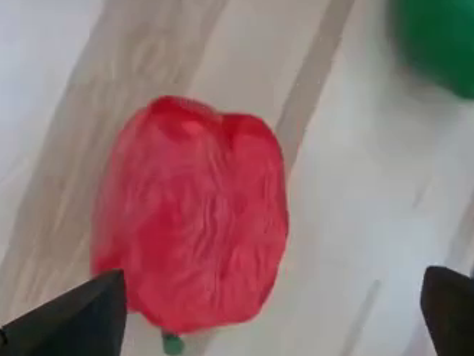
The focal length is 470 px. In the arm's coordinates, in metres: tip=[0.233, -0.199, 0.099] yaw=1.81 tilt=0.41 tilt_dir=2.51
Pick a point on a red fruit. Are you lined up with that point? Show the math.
Red fruit: pixel (190, 214)
Spot straight below the gripper: (218, 256)
Error right in the picture: about -0.009 m
Error up in the picture: about 0.015 m
Picture right, in the arm's axes = (cos(yaw), sin(yaw)) = (cos(1.81), sin(1.81)) = (-0.237, 0.972)
Picture up, in the arm's axes = (-sin(yaw), cos(yaw)) = (-0.972, -0.237)
Move = error right * picture right + error up * picture up = -0.009 * (-0.237, 0.972) + 0.015 * (-0.972, -0.237) = (-0.012, -0.012) m
Goal = tip + move = (0.233, -0.199) + (-0.012, -0.012) = (0.221, -0.211) m
Distance to move = sqrt((-0.012)^2 + (-0.012)^2) = 0.017 m
Lined up (within 0.02 m)? 0.017 < 0.02, so yes
